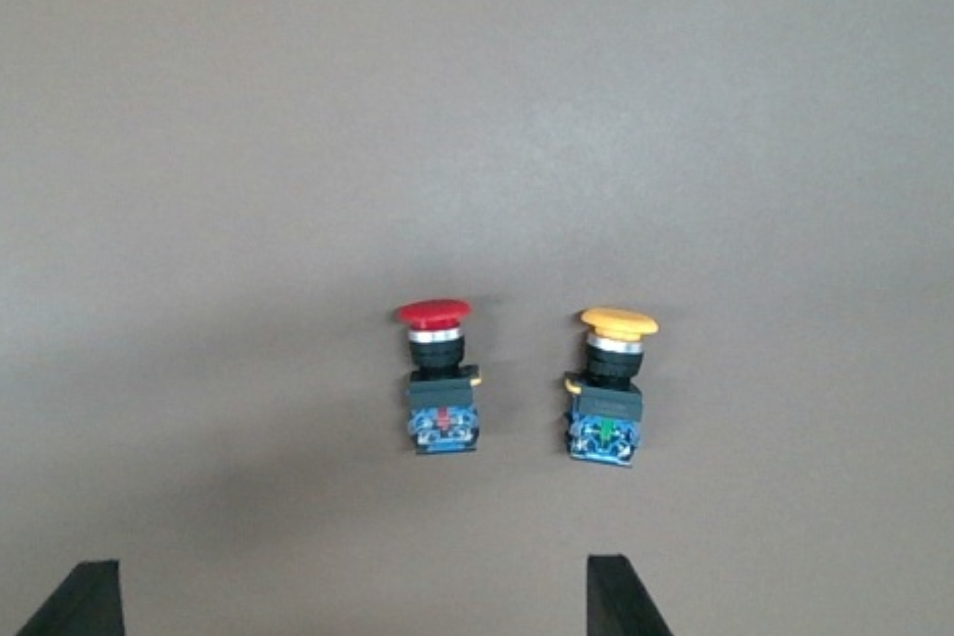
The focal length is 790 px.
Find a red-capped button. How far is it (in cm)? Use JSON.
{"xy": [439, 312], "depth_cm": 40.9}
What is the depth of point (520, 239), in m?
0.429
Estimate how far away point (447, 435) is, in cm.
41.3
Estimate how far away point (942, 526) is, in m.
0.425
